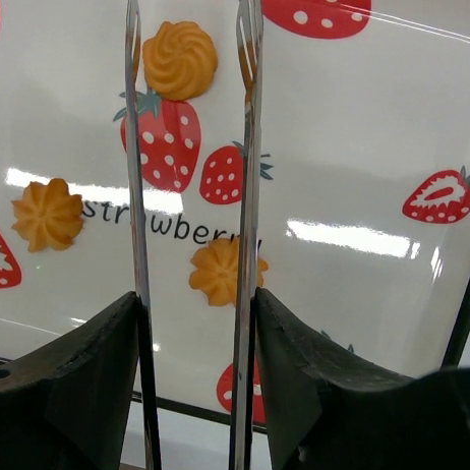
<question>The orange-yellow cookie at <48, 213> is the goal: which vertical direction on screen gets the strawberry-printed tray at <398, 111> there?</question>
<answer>down</answer>
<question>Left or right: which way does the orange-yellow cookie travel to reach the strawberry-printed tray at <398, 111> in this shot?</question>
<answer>right</answer>
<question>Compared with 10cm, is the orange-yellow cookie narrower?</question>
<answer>yes</answer>
